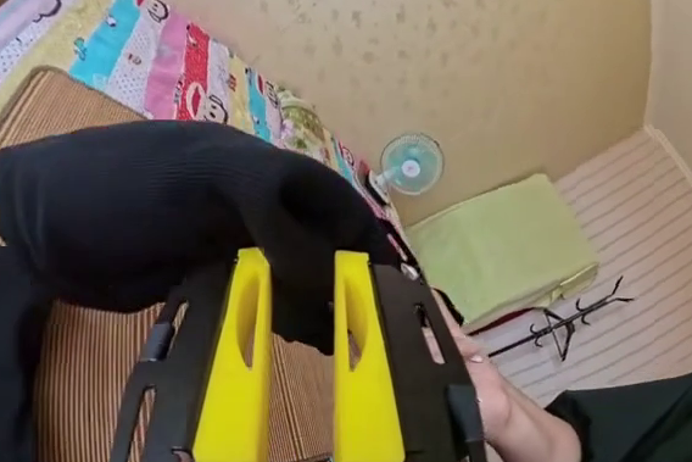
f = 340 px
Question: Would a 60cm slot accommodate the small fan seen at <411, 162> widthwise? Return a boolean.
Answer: true

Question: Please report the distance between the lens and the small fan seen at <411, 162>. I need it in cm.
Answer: 185.6cm

